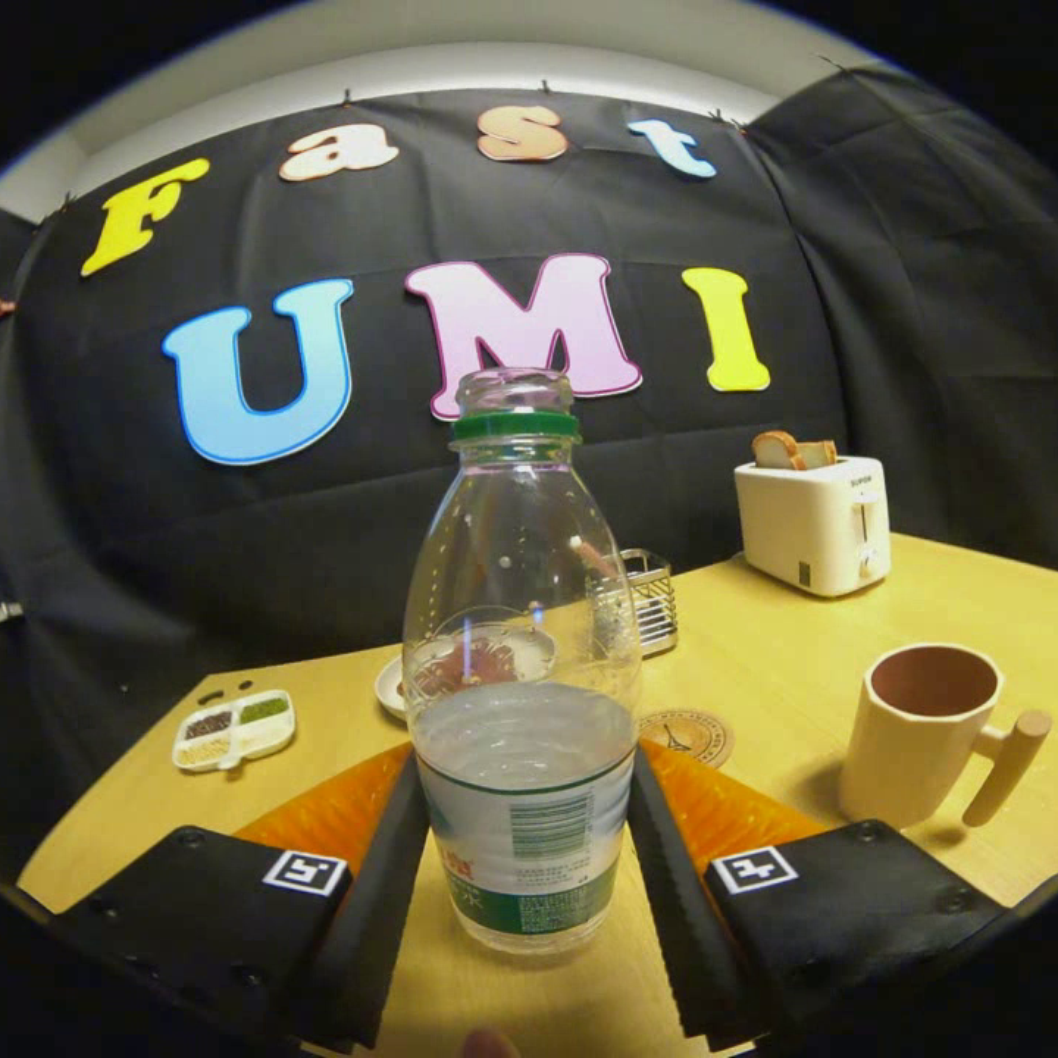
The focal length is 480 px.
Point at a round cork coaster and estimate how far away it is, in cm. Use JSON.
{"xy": [684, 729], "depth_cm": 34.3}
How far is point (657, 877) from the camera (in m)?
0.077
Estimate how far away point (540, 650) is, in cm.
10.1
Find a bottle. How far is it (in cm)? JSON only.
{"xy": [520, 648], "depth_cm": 10.1}
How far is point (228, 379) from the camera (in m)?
0.550
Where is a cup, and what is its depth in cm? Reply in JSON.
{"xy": [932, 681], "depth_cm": 20.8}
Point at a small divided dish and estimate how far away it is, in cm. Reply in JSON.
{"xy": [240, 729], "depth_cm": 39.7}
